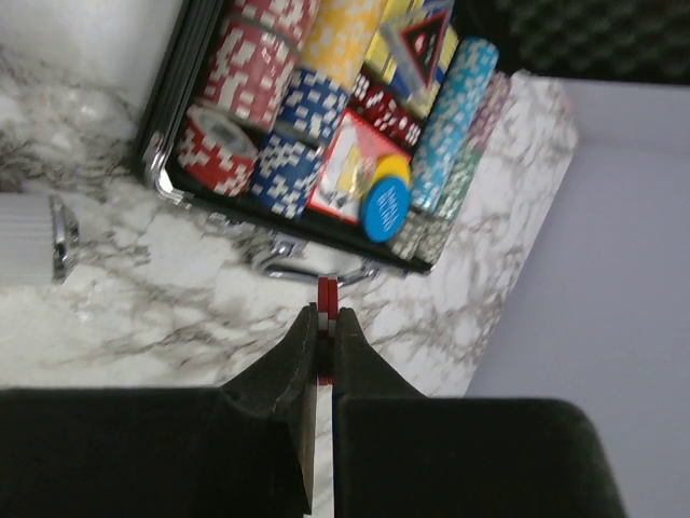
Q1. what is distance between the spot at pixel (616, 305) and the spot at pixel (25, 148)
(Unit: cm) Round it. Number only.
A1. 78

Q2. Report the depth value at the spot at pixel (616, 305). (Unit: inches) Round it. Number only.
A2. 27

